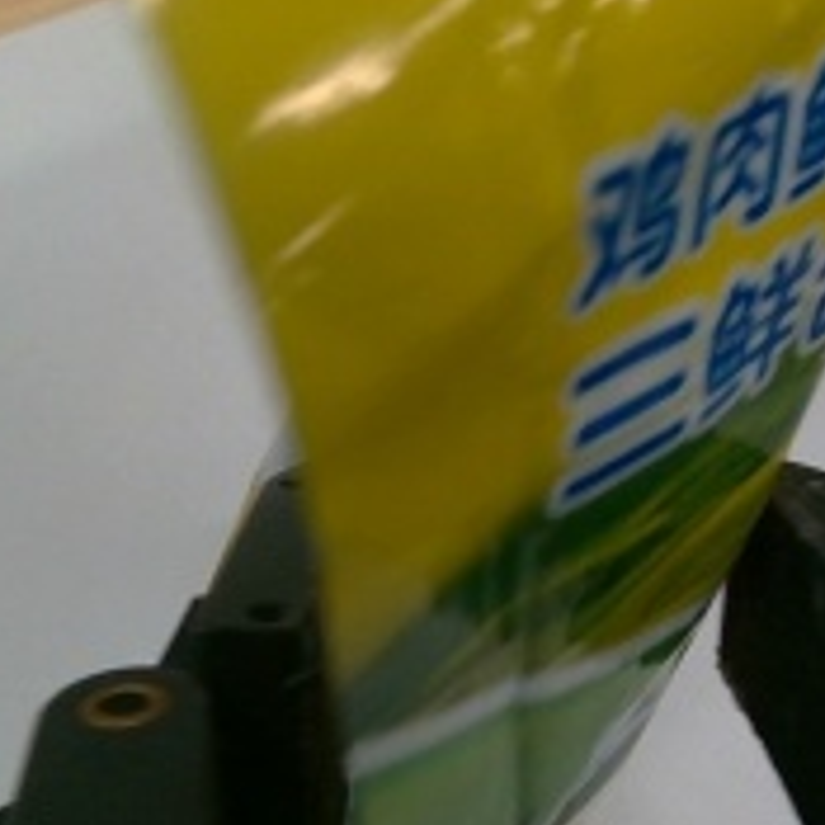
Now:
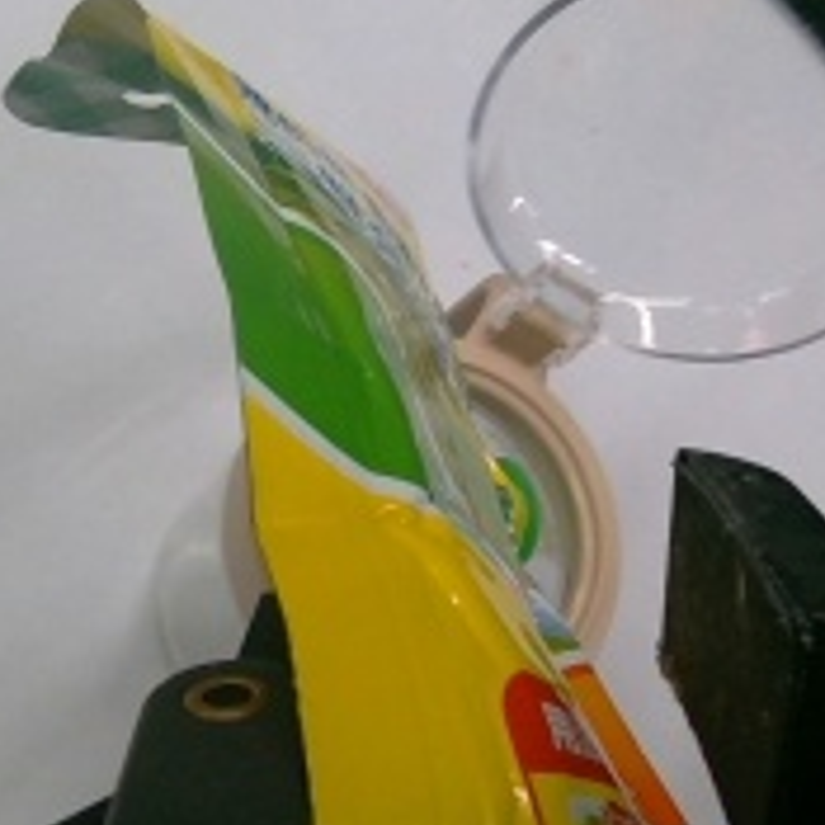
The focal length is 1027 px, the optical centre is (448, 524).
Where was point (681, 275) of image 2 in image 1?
out of view
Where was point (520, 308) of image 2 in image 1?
out of view
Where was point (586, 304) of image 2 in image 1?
out of view
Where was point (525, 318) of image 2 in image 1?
out of view
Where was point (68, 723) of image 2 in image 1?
out of view
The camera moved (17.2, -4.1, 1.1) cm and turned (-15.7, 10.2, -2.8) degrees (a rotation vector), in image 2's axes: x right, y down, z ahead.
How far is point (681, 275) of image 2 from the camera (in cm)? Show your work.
Match in image 1: out of view, so can't triangulate
Depth by eye ≈ 19.7 cm
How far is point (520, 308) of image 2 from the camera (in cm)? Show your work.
Match in image 1: out of view, so can't triangulate
Depth by eye ≈ 21.0 cm
